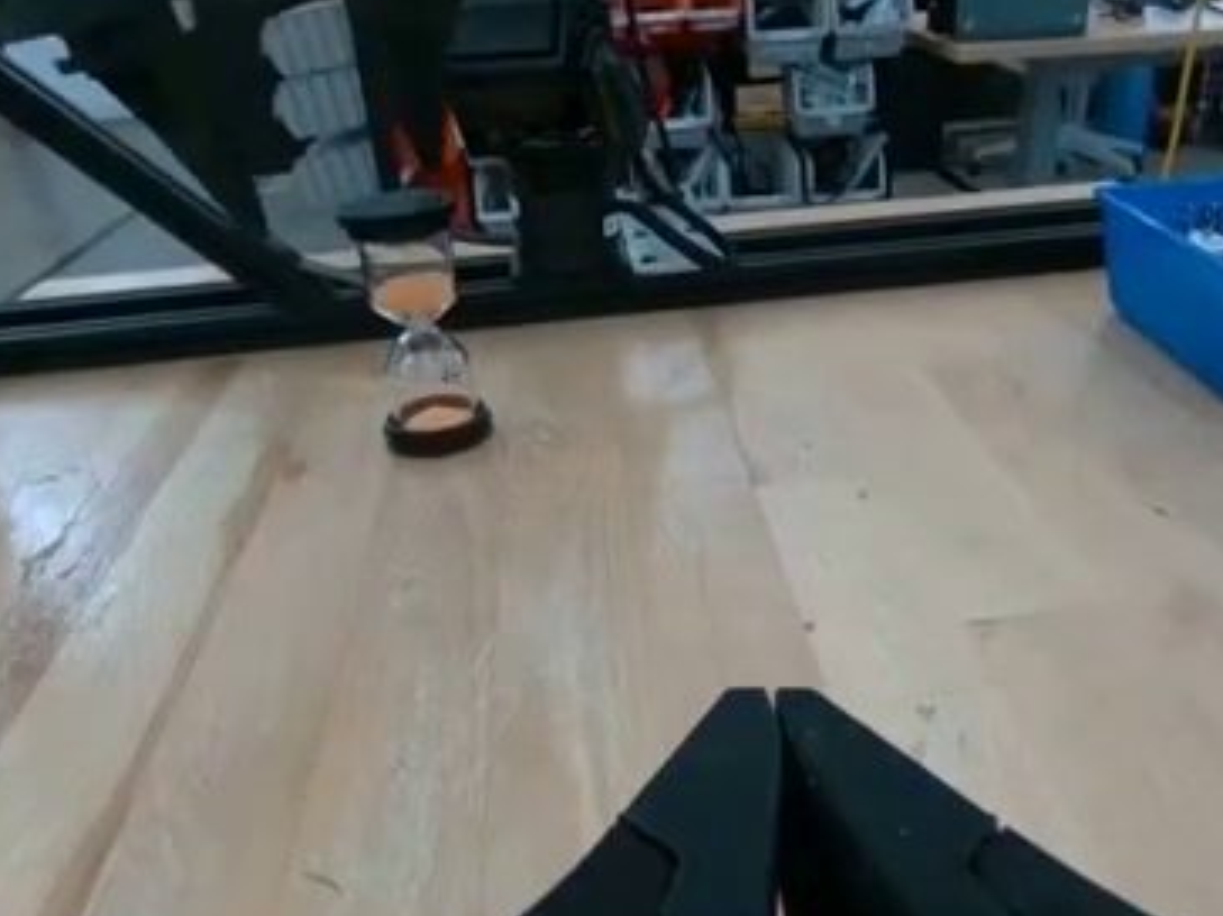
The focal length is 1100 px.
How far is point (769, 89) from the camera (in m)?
2.164
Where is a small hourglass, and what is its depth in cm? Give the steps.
Pixel: (399, 220)
Edge pixels: (393, 195), (438, 457)
Apparent size = √((438 − 393)² + (457 − 195)²) = 266 px
True size ≈ 10.4 cm
Distance = focal length × true size / apparent size = 1100 × 10.4 / 266 = 43.0 cm
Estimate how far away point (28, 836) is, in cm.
28.0
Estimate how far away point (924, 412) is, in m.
0.460
